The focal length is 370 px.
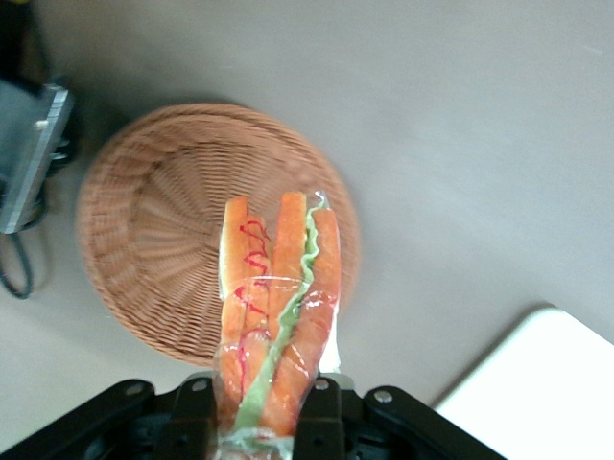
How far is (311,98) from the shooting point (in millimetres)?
387

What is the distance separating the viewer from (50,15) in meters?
0.370

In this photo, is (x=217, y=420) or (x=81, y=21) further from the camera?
(x=81, y=21)

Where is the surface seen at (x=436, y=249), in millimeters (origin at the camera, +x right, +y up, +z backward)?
(148, -17, -437)

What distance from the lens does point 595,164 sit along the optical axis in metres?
0.399

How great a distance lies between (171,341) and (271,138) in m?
0.264

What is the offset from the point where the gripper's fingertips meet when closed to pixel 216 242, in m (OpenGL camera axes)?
(-0.095, 0.043, -0.264)

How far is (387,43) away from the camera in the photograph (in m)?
0.368

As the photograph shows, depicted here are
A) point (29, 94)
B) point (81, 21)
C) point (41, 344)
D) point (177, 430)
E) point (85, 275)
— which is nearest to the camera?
point (177, 430)

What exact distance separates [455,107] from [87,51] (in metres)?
0.383

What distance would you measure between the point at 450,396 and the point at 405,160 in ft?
1.070

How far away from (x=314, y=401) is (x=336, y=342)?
388mm

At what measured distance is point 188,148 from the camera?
0.393 metres

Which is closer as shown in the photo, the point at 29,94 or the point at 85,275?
the point at 29,94

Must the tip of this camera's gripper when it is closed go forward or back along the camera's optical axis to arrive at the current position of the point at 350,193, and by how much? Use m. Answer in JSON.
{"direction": "forward", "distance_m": 0.254}

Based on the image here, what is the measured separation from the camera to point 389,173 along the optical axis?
16.12 inches

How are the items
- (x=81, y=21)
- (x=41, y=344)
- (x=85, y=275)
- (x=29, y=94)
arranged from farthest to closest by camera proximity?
(x=41, y=344), (x=85, y=275), (x=81, y=21), (x=29, y=94)

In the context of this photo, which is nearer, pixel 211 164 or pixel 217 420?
pixel 217 420

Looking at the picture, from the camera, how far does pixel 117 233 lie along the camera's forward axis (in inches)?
16.32

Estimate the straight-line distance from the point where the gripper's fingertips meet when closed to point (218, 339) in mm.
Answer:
298

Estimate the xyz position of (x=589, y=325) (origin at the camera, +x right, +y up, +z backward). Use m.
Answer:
(0.349, -0.113, -0.462)

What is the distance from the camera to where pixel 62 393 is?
523 millimetres

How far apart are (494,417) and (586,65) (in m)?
0.443

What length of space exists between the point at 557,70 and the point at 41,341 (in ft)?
2.276

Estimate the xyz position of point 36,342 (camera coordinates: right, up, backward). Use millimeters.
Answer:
(-367, -145, -497)

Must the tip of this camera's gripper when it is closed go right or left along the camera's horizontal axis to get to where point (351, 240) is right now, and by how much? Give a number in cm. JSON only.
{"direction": "right", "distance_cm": 5.4}

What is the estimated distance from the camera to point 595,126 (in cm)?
38.7
